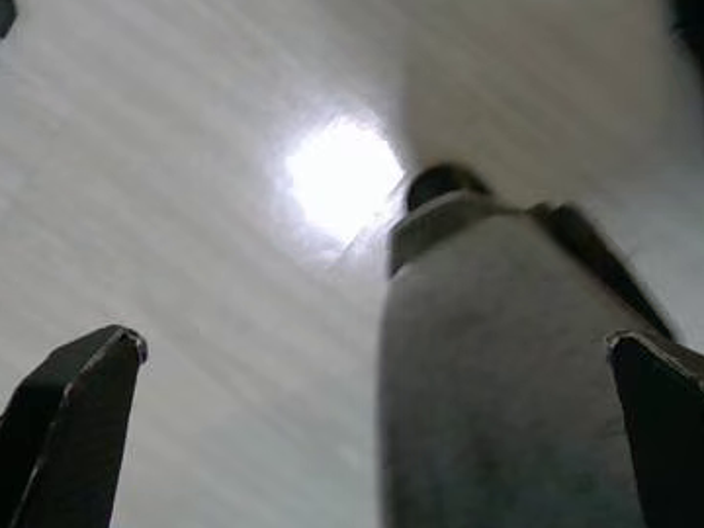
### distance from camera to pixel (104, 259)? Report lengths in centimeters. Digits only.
60.3

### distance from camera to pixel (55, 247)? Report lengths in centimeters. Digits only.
60.1

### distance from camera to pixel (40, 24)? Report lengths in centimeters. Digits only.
55.8

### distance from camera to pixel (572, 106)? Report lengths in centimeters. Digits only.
57.4

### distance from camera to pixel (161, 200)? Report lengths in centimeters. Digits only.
59.2

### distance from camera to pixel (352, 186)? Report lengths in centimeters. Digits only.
58.8

